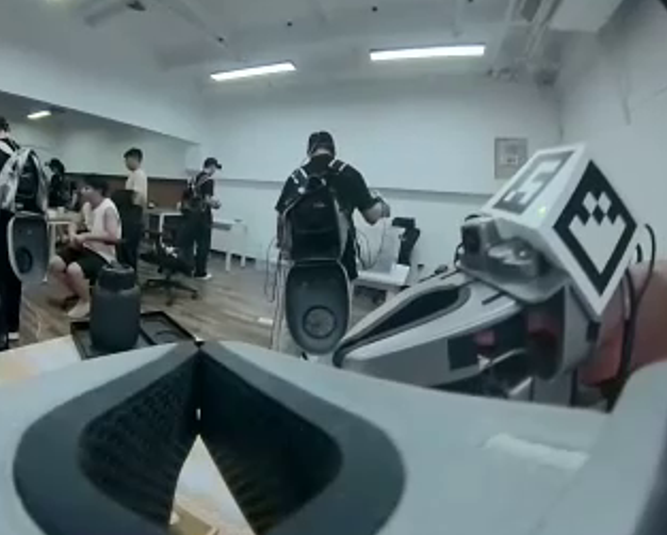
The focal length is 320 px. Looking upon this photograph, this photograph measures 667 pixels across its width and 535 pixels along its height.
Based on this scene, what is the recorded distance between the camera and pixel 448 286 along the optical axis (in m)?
0.24

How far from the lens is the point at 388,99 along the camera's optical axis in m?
4.49

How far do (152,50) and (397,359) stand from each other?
5.28 meters

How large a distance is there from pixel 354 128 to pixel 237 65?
1993mm

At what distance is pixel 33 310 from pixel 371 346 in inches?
120.92

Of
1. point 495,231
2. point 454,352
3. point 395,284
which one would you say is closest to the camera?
point 454,352

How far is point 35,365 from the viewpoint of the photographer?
21.20 inches

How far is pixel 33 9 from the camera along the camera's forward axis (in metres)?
1.69

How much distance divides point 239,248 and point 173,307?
227.3cm

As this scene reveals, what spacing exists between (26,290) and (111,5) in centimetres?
344.3

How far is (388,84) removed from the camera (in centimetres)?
444.0

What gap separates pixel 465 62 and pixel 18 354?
205.94 inches

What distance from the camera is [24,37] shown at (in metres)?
1.74

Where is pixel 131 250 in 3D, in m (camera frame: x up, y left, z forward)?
(0.082, 1.685, 2.384)

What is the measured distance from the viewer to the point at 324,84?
4.56 meters

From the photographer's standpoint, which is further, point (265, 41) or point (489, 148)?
point (489, 148)

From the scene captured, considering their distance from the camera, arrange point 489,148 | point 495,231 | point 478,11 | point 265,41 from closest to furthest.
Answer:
point 495,231 → point 478,11 → point 265,41 → point 489,148

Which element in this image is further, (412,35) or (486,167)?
(486,167)

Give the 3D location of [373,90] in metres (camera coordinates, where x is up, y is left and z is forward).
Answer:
(2.526, -0.739, 4.486)

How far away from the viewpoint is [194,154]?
5.06 meters

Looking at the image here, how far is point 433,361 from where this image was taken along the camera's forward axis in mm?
197

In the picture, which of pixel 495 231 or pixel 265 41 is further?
pixel 265 41

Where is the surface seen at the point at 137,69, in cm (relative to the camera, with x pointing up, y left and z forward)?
(279.5, 262.1, 337.3)
